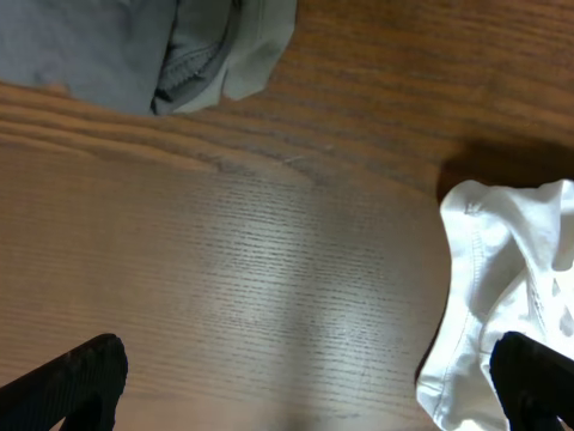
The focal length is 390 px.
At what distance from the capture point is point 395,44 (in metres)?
0.215

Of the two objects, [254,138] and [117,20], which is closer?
[117,20]

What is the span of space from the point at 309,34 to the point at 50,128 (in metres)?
0.166

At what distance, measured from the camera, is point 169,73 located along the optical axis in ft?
0.615

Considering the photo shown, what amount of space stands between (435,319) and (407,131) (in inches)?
5.31

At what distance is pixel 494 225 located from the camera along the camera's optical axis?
0.228 metres

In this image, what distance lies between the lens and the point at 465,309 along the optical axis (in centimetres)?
26.0

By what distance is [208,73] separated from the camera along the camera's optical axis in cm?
19.4

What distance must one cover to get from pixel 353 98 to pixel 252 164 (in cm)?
7.2

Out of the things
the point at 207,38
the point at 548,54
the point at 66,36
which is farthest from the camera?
the point at 548,54

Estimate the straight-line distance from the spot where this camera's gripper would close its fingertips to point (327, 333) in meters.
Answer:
0.193

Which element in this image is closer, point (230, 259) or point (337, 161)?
point (337, 161)

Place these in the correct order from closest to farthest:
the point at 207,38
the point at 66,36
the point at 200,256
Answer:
the point at 66,36
the point at 207,38
the point at 200,256

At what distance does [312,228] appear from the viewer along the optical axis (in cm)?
25.3

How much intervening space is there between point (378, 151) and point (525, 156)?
0.091m

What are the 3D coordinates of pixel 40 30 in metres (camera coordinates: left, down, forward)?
(0.100, -0.075, 0.162)

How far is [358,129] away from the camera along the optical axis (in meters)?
0.231

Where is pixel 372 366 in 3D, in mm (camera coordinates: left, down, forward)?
(-64, 113, 286)

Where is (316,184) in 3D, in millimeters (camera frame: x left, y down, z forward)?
(-19, -19, 244)

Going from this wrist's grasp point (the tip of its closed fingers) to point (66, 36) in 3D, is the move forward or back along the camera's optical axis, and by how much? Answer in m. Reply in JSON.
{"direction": "forward", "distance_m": 0.067}

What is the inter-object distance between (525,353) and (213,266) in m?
0.213

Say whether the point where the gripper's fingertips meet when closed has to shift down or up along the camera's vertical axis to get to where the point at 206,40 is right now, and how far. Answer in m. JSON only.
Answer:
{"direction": "up", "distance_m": 0.116}

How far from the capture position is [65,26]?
0.528 ft

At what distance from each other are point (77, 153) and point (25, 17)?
3.93 inches

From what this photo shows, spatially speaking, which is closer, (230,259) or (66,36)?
(66,36)

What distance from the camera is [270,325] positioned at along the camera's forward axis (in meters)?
0.280

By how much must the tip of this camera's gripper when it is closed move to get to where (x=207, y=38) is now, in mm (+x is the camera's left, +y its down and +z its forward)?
(42, -117, 90)
